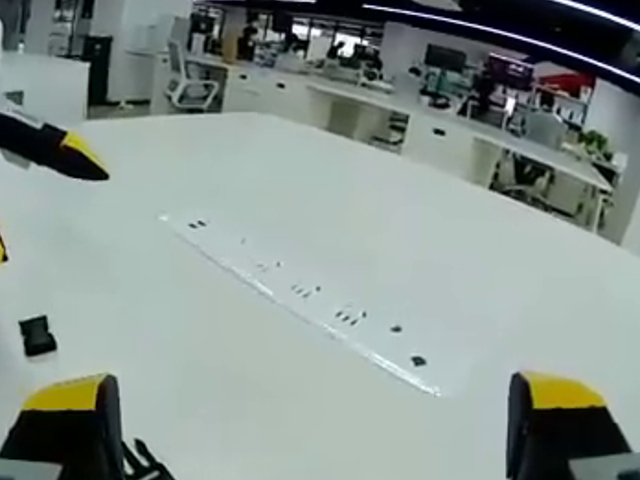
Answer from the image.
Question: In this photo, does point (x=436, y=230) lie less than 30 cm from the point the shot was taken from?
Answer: No

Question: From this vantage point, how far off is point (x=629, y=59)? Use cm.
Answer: Around 339.7 cm

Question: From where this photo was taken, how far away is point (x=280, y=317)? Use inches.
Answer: Around 10.3 in

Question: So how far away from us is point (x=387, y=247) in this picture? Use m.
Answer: Around 0.395 m

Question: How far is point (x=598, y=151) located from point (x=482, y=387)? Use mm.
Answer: Around 4400 mm

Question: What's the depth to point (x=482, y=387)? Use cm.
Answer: Around 22.9 cm

